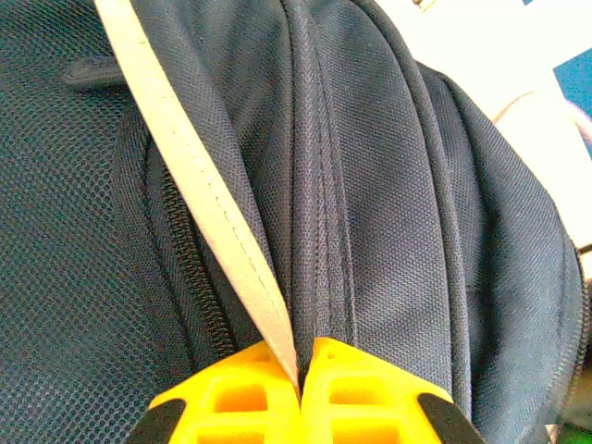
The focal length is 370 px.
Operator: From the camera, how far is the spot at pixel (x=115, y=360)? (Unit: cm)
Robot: Maybe 9.7 centimeters.
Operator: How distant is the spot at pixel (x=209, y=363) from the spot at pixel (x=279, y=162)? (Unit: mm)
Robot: Roughly 55 millimeters.
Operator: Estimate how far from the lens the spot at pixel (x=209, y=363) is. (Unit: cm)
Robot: Estimated at 9.4 centimeters.
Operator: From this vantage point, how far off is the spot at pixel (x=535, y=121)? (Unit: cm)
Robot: 62.4 centimeters or so.
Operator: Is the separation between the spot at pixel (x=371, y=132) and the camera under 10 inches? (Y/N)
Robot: Y
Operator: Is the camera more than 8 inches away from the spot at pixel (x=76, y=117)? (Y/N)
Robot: N
